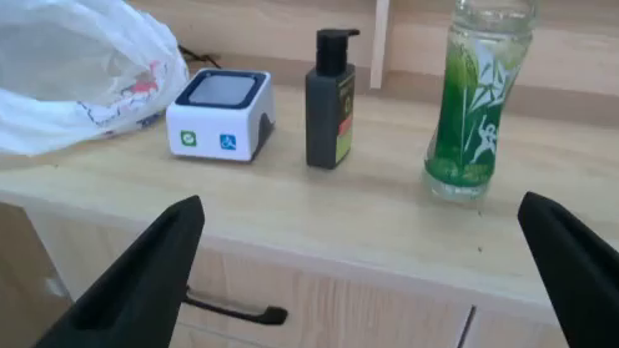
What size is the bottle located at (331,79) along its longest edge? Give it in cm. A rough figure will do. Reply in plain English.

Judging from the image, the bottle located at (331,79) is about 14 centimetres long.

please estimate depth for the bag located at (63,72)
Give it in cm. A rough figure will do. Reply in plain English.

In this image, the depth of the bag located at (63,72) is roughly 64 centimetres.

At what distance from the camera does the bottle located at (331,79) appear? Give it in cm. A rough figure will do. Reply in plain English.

The bottle located at (331,79) is at a depth of 39 centimetres.

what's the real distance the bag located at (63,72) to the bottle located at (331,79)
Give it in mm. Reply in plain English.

The distance from the bag located at (63,72) to the bottle located at (331,79) is 503 millimetres.

